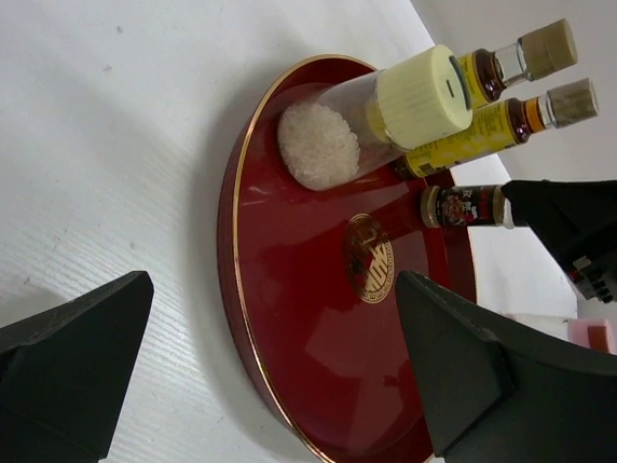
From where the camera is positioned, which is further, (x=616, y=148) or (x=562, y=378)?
(x=616, y=148)

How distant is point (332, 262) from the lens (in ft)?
0.975

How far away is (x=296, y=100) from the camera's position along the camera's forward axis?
0.289 m

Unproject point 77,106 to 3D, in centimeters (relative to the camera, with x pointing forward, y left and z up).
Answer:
(18.5, 10.5, 5.7)

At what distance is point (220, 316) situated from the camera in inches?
8.83

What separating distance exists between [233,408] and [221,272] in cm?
7.3

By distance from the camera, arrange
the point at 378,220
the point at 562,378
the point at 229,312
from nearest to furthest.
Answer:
the point at 562,378 < the point at 229,312 < the point at 378,220

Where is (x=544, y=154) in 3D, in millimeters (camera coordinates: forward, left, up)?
(639, -349, 113)

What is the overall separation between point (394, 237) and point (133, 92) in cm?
23.9

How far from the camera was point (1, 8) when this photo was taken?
16.8cm

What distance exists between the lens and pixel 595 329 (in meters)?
0.458

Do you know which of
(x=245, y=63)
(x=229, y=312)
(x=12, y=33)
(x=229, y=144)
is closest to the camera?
(x=12, y=33)

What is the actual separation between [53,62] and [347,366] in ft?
0.806

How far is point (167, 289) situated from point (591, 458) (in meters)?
0.180

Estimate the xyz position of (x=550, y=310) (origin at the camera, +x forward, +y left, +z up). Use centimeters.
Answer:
(71.5, -40.2, -13.1)

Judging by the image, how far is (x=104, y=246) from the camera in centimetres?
18.4

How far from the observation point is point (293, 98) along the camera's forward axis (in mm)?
289

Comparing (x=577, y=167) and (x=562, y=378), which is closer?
(x=562, y=378)

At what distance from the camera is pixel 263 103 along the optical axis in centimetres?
23.6

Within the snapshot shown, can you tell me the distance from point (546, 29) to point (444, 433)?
9.93 inches

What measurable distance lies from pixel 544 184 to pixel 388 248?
0.127 metres

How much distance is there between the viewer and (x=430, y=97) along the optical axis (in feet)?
0.692

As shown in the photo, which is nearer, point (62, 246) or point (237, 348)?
point (62, 246)
